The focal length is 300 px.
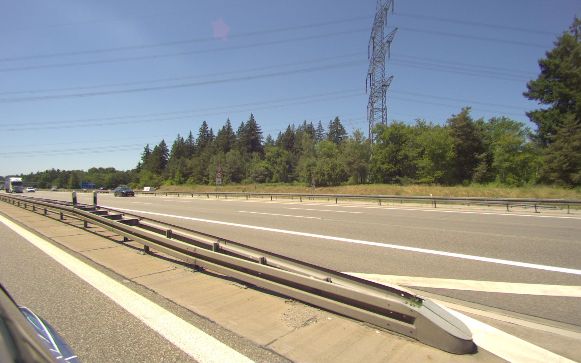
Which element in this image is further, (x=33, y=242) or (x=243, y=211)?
(x=243, y=211)

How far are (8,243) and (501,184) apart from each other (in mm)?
62998

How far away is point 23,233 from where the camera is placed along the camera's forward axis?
9.89 metres

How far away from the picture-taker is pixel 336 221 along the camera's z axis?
12.5 metres

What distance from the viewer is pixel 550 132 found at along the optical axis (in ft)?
165

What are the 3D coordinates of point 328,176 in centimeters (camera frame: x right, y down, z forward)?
(962, -94, 6811)

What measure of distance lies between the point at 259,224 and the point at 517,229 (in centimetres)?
895

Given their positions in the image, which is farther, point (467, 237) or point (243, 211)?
point (243, 211)

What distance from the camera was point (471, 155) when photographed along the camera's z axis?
60.7m

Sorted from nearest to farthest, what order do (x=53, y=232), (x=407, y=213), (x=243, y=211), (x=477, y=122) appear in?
(x=53, y=232)
(x=407, y=213)
(x=243, y=211)
(x=477, y=122)

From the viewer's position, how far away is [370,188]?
5837 cm

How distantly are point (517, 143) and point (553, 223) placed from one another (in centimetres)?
4558

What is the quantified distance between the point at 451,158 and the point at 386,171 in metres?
13.5

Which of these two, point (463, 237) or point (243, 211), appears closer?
point (463, 237)

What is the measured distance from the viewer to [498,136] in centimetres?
6063

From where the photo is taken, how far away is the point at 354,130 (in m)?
75.2

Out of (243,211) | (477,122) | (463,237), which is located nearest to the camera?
(463,237)

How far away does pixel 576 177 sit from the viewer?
43962mm

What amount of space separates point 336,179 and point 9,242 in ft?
202

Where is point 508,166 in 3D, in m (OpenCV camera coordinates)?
(36.21, -2.26, 49.06)

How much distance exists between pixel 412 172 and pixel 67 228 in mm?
65116

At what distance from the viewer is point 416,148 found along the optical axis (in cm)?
6448

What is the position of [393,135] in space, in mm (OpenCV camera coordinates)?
(23649, -9514, 66570)
